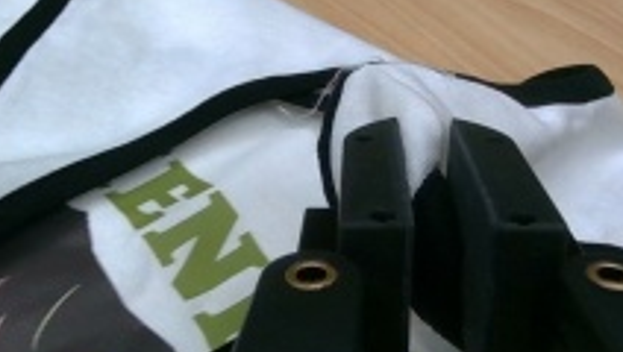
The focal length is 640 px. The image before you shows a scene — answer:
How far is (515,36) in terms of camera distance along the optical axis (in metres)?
0.256

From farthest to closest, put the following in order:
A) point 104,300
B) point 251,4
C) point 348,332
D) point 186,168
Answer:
1. point 251,4
2. point 186,168
3. point 104,300
4. point 348,332

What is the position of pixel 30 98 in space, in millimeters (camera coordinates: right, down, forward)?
(-83, -24, 196)

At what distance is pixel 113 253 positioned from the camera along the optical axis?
173 mm

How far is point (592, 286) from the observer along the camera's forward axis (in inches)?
2.61

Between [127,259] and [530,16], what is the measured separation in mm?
193

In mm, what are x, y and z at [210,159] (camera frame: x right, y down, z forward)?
(-30, -5, 195)

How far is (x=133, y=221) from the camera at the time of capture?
0.590 feet

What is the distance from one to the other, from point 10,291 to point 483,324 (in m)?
0.130

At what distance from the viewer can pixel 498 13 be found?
26.5cm

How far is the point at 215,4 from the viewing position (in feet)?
0.745

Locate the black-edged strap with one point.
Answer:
(418, 177)

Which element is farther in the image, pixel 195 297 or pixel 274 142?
pixel 274 142

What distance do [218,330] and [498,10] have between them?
183mm

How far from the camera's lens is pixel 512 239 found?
0.071m

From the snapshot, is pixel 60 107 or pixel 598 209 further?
pixel 60 107

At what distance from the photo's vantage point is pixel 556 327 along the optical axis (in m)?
0.072
